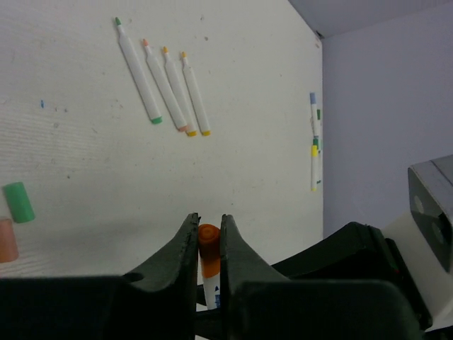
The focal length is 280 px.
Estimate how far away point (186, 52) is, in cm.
36.0
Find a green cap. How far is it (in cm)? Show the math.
Location: (18, 201)
Edges: (11, 183), (25, 221)
Size in the image = sqrt((25 - 11)^2 + (221 - 183)^2) = 40 px
Real size ≈ 3.0 cm
Distance = focal length * real size / size in the image = 280 * 3.0 / 40 = 21.0 cm
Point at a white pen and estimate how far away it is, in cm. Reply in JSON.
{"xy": [129, 53], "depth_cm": 28.3}
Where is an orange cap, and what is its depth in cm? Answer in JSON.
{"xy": [208, 231], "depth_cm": 13.0}
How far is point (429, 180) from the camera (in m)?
0.125
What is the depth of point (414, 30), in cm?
72.8
